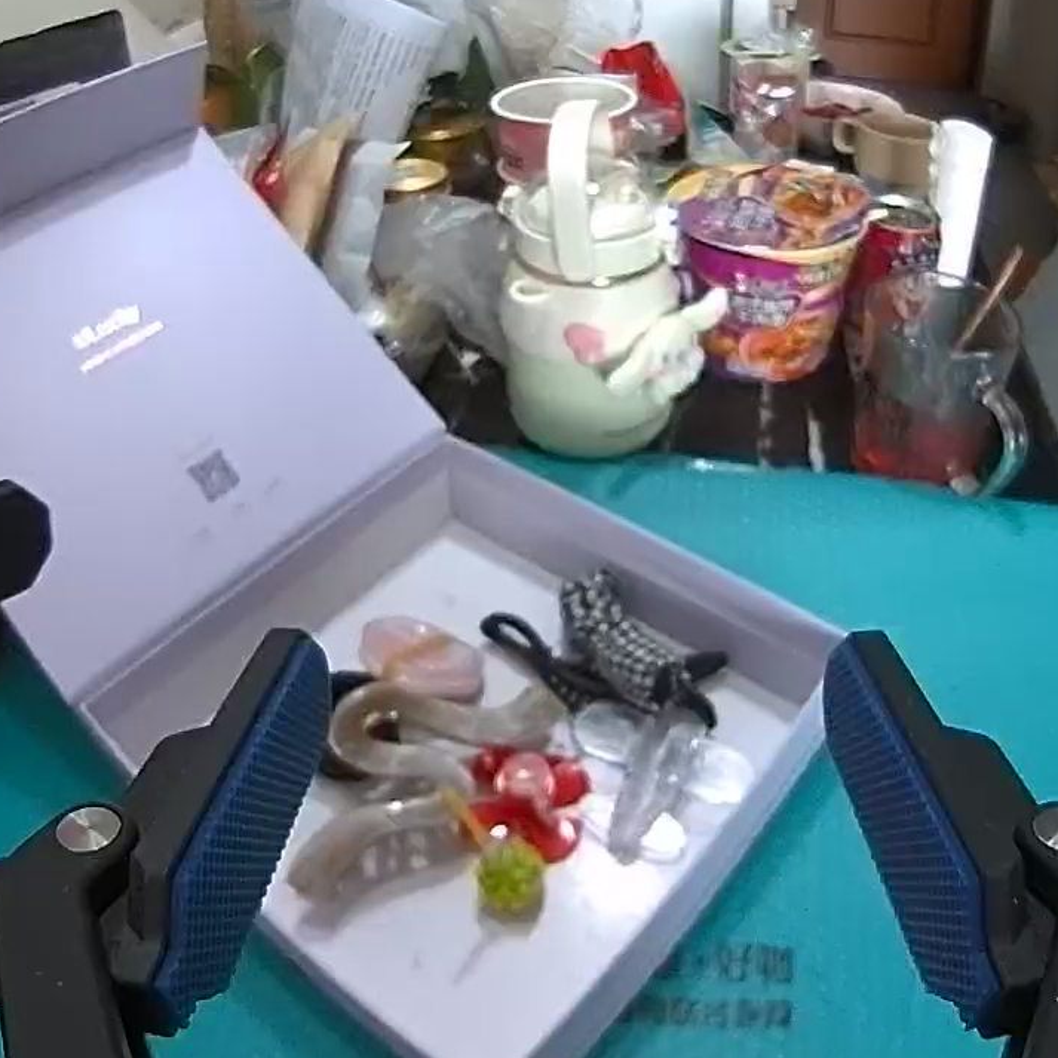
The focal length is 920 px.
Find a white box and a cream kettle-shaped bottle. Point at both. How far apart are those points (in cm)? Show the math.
White box: pixel (80, 315), depth ≈ 37.9 cm
Cream kettle-shaped bottle: pixel (600, 334), depth ≈ 46.4 cm
Offset across the image ≈ 24.2 cm
Depth offset = 46.4 − 37.9 = 8.5 cm
Distance = √(offset across the image² + depth offset²) = √(24.2² + 8.5²) = 25.6 cm
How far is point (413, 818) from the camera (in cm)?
30.0
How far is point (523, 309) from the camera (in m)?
0.471
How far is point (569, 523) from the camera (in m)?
0.415
